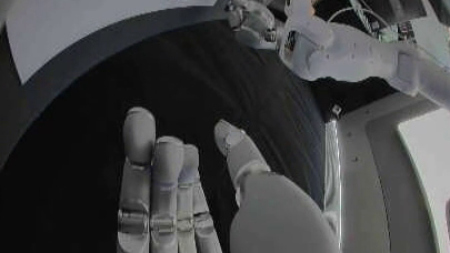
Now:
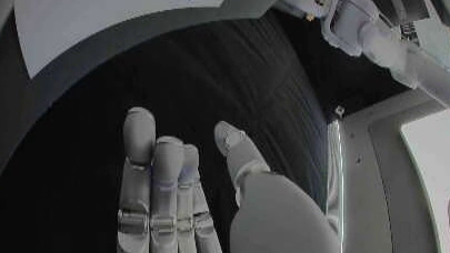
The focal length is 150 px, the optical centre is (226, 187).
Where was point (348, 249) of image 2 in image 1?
[346, 247]
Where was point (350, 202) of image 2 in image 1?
[348, 201]
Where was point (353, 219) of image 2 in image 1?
[351, 217]
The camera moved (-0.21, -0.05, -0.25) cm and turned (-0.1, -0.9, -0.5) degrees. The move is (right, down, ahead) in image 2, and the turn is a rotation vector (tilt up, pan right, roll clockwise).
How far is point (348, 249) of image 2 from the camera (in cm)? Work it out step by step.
Same point in image 1: (346, 247)
Lens distortion: too large to triangulate
Depth by eye ≈ 133.4 cm
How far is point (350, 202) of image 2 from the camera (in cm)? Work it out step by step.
Same point in image 1: (348, 201)
Lens distortion: too large to triangulate
Depth by eye ≈ 157.3 cm
